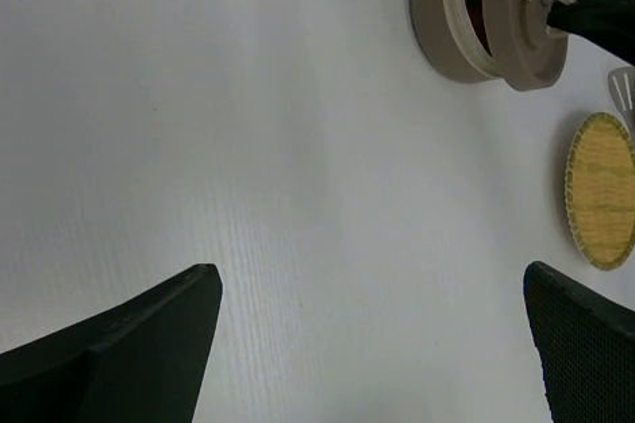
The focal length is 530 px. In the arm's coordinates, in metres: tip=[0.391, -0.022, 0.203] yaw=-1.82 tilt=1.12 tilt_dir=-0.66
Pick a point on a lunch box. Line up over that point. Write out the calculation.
Lunch box: pixel (445, 20)
Spot straight below the gripper: (158, 269)
Error right in the picture ≈ 0.193 m
Error up in the picture ≈ 0.184 m
Picture right, in the arm's axes = (cos(yaw), sin(yaw)) = (cos(-1.82), sin(-1.82)) = (-0.247, -0.969)
Picture up, in the arm's axes = (-sin(yaw), cos(yaw)) = (0.969, -0.247)
Move = error right × picture right + error up × picture up = 0.193 × (-0.247, -0.969) + 0.184 × (0.969, -0.247) = (0.131, -0.232) m
New position = tip + move = (0.391, -0.022) + (0.131, -0.232) = (0.522, -0.254) m
Length of the move = √(0.131² + (-0.232)²) = 0.266 m
Lined up before moving (within 0.02 m)? 0.266 ≥ 0.02, so no
